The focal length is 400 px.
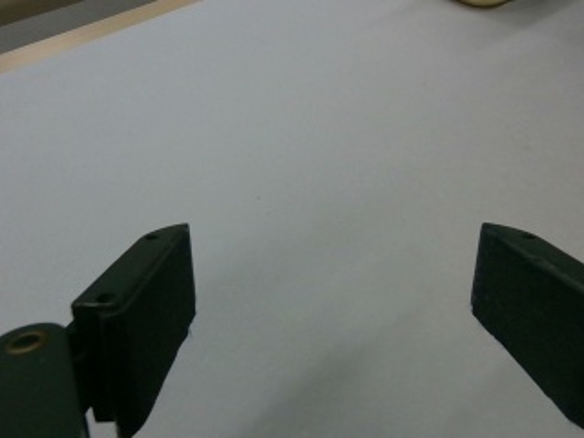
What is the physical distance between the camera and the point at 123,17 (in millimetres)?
414

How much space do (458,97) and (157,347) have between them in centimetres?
23.0

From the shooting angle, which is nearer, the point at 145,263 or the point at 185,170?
the point at 145,263

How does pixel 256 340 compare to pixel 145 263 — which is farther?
pixel 256 340

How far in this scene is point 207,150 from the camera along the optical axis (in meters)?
0.23

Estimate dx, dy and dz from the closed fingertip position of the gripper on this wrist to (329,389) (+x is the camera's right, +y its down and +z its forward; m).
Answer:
(0.001, 0.053, 0.026)

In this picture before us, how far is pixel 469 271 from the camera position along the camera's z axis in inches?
6.43

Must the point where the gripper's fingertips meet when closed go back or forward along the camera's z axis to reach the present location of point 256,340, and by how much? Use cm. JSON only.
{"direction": "forward", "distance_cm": 4.0}

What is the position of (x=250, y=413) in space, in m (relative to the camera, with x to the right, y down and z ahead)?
(-0.014, 0.067, 0.137)

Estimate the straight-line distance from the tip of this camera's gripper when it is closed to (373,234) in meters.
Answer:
0.07

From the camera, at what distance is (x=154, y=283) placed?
7.6 cm

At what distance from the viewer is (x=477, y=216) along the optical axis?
0.18 meters

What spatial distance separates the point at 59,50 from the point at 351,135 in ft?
1.04

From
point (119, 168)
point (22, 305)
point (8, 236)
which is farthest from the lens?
point (119, 168)

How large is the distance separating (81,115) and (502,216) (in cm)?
26.3

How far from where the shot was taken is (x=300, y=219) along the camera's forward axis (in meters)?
0.19

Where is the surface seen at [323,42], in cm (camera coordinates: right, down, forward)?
(2.4, -13.3, 29.9)

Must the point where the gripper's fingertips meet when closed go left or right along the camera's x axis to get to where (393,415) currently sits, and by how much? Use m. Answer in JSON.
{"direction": "right", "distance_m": 0.022}

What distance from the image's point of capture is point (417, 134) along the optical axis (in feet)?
0.73

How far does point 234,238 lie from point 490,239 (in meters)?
0.12

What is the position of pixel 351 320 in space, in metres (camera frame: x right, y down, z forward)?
(0.023, 0.040, 0.155)

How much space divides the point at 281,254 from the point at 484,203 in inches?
3.89

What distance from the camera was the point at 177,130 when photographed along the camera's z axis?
0.808 ft

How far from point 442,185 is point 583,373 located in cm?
13.7

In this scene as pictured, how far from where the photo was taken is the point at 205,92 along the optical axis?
0.888 feet

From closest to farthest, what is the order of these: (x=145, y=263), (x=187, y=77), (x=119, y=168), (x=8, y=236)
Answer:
(x=145, y=263), (x=8, y=236), (x=119, y=168), (x=187, y=77)

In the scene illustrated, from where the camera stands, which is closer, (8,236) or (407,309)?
(407,309)
